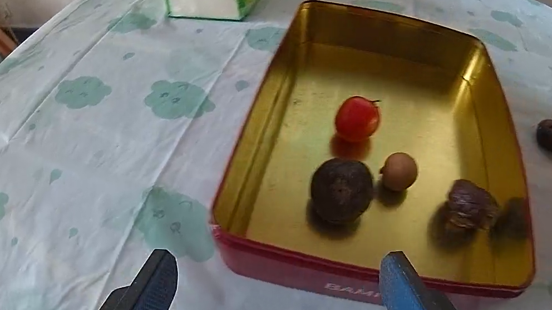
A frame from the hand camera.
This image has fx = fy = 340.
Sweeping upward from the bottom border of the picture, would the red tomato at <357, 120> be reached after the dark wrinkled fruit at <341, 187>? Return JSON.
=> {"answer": "yes"}
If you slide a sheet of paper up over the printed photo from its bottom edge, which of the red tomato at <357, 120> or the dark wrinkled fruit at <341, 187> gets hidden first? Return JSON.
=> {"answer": "the dark wrinkled fruit"}
